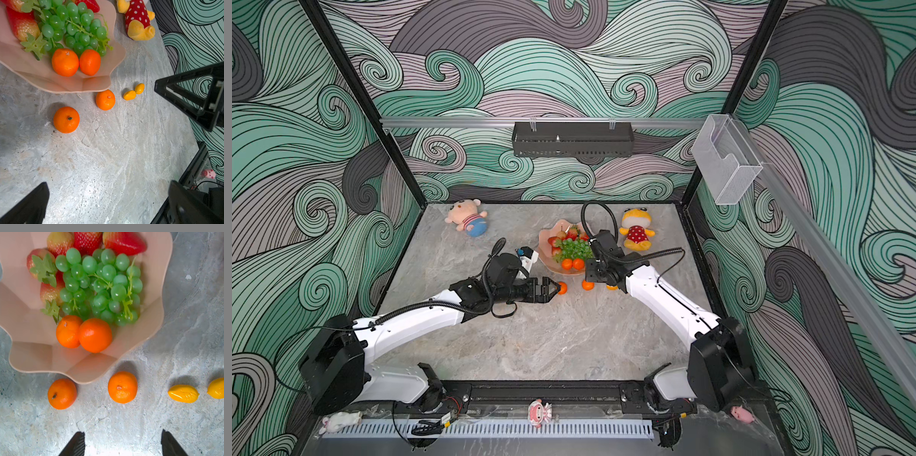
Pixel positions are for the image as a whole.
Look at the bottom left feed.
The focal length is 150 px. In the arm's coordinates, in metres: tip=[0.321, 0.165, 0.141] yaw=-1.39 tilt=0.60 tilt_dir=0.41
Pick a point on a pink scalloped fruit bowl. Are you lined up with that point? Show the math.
Pink scalloped fruit bowl: at (30, 354)
Where the gripper would land, going straight down: (133, 400)
Error right in the picture ≈ -0.129 m
Error up in the picture ≈ 0.062 m
Picture right, in the arm's axes = (cos(yaw), sin(yaw)) = (cos(-1.39), sin(-1.39)) = (0.180, -0.984)
Picture up, in the arm's axes = (-sin(yaw), cos(yaw)) = (0.984, 0.180)
Move = error right × picture right + error up × picture up = -0.129 × (0.180, -0.984) + 0.062 × (0.984, 0.180) = (0.038, 0.138) m
Target = tip + move = (0.321, 0.165) + (0.038, 0.138) = (0.359, 0.303) m
Length of the move = √(0.038² + 0.138²) = 0.143 m
Lined up (within 0.02 m)? 0.143 ≥ 0.02, so no
